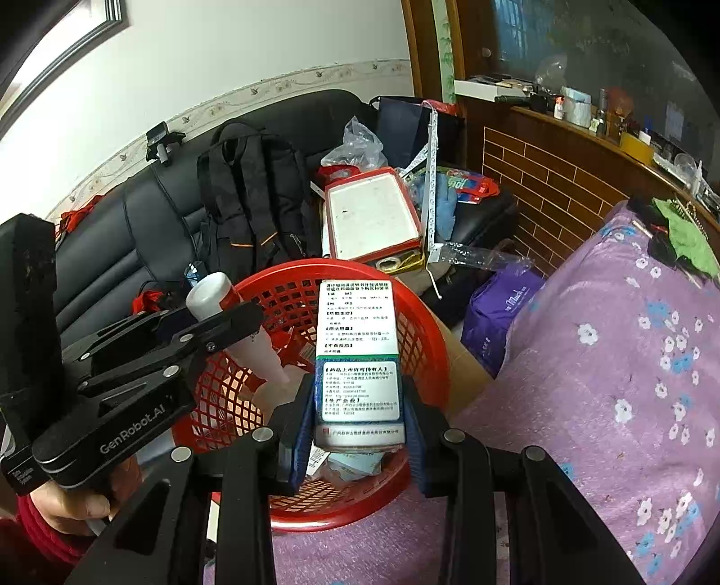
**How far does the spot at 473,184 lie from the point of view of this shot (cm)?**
77.6 cm

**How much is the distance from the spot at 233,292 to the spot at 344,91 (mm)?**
1123 mm

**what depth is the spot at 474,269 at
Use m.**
0.768 m

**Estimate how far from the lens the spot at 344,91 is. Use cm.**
85.4 cm

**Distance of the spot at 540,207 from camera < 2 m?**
yes

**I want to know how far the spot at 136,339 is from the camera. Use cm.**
12.9 cm

